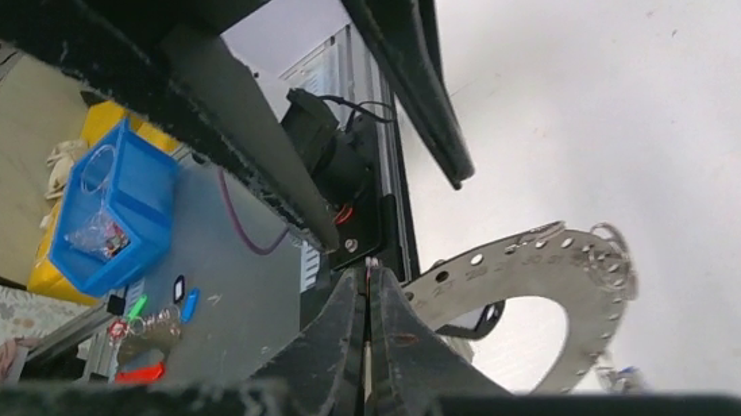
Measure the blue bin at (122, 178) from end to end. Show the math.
Real size ~ 24.2 cm
Edges: (59, 269), (171, 158)
Size in the image = sqrt((171 - 59)**2 + (269 - 158)**2) = 158 px
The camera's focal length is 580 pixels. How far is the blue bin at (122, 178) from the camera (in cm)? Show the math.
Distance from the camera = focal length * real size / size in the image = 580 * 24.2 / 158 = 88.8 cm
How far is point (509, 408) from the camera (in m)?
0.033
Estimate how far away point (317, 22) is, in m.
0.838
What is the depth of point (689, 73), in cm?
44.7
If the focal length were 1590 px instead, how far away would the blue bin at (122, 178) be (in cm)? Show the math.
Distance from the camera = focal length * real size / size in the image = 1590 * 24.2 / 158 = 243.5 cm
